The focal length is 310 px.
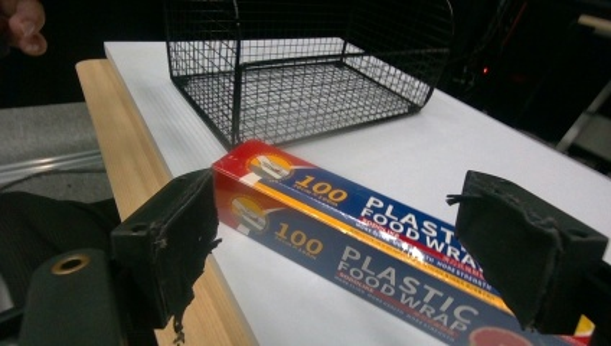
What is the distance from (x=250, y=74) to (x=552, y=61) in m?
1.663

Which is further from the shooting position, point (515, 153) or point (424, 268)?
point (515, 153)

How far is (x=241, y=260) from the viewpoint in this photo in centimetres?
23.2

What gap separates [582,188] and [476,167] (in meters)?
0.138

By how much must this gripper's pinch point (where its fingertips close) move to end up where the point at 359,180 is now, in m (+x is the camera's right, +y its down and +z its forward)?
(0.048, 0.002, 0.217)

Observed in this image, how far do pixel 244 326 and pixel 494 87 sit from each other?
194.7 cm

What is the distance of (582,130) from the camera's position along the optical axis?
1.283 meters

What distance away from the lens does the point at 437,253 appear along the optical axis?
196 mm

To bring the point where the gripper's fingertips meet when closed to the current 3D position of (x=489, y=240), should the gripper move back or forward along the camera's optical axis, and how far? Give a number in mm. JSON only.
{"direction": "back", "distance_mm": 33}

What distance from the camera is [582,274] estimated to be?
61mm

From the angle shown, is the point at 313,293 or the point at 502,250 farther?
the point at 313,293

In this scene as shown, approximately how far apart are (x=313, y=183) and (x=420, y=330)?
123 millimetres

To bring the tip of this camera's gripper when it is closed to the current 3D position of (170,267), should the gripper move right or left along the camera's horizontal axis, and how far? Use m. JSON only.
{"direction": "left", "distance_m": 0.038}

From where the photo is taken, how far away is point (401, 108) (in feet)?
1.580

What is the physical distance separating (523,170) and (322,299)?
1.110 ft

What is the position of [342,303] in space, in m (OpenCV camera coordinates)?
(0.026, 0.091, 0.218)

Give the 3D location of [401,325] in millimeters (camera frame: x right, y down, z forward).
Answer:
(66, 104, 212)

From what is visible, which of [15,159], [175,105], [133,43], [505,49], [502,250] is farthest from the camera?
[505,49]

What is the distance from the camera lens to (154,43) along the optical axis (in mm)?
542

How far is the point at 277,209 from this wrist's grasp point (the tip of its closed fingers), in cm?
11.0

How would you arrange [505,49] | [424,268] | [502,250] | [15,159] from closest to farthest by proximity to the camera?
[502,250]
[424,268]
[15,159]
[505,49]

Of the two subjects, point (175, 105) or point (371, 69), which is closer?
point (175, 105)

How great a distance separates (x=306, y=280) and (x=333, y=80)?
1.283ft

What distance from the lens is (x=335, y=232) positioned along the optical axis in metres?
0.203

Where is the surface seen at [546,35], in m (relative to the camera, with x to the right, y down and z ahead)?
(1.153, -0.655, 1.482)

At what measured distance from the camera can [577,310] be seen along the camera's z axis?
0.063 m

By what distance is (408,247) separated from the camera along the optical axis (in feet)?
0.640
